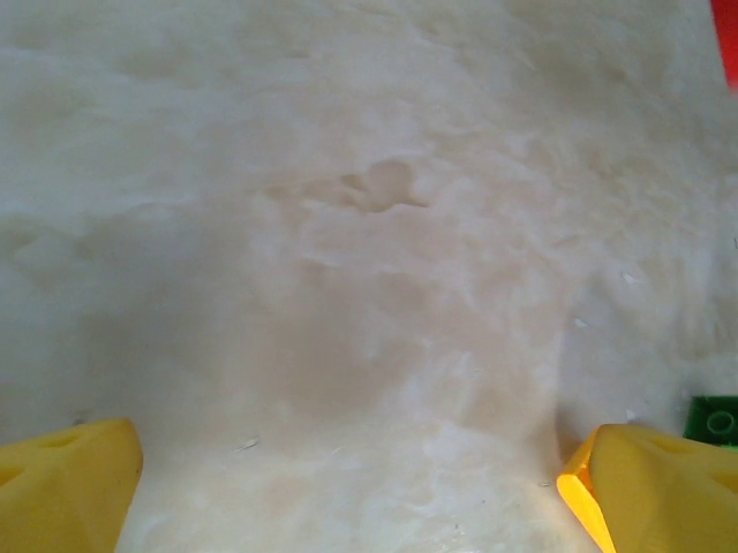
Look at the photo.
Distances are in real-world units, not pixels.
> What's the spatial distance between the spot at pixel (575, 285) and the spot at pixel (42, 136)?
25.7 cm
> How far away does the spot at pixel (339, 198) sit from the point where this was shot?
20.8 cm
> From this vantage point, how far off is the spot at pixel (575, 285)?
24.8 cm
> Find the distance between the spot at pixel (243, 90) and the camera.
20.4 cm
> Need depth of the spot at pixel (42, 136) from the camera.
16.8 cm
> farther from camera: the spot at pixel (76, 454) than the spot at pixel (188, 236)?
no
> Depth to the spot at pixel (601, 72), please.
30.9 cm
